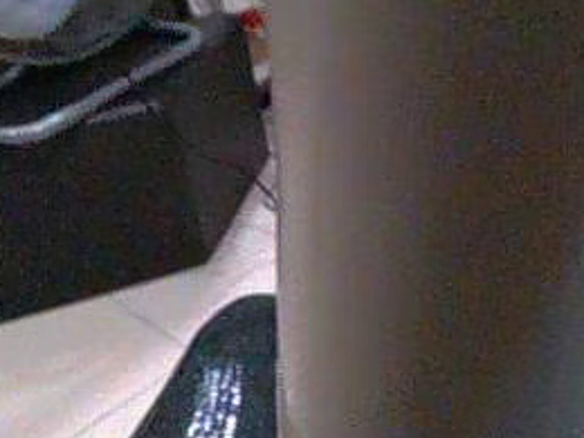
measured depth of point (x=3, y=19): 119.5 centimetres.
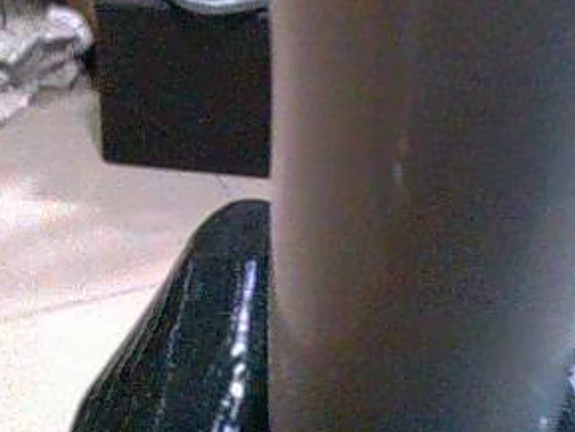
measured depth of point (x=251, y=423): 5.8 centimetres.
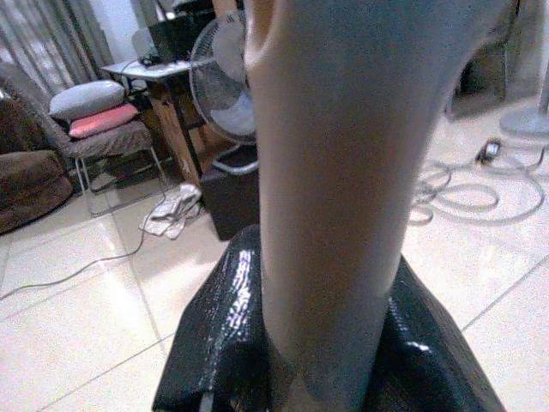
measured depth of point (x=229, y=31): 108.2 centimetres.
